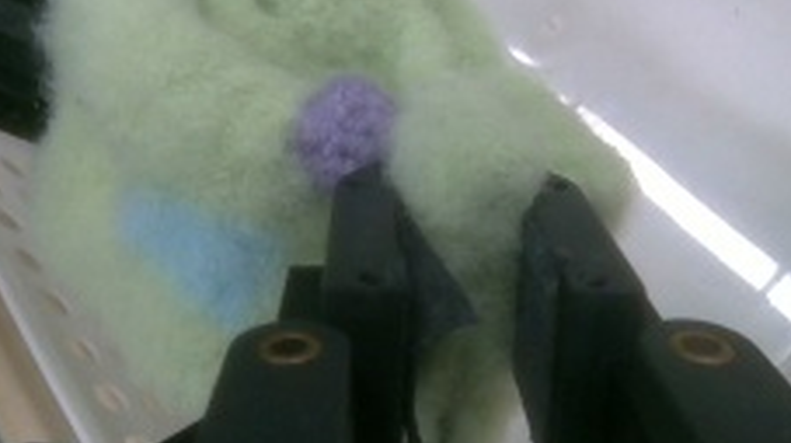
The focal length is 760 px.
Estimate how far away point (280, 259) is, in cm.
9.9
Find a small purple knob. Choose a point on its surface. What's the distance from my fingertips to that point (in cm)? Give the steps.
Where the fingertips would meet: pixel (438, 218), depth ≈ 11.2 cm
Small purple knob: pixel (343, 127), depth ≈ 9.5 cm
Forward = object depth − fingertip depth = 9.5 − 11.2 = -1.7 cm
Right of the fingertips ≈ -1.3 cm
Down from the fingertips ≈ -1.2 cm
Straight-line distance = √(forward² + right² + down²) = √((-1.7)² + (-1.3)² + (-1.2)²) = 2.5 cm
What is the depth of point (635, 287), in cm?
7.3
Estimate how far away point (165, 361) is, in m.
0.108
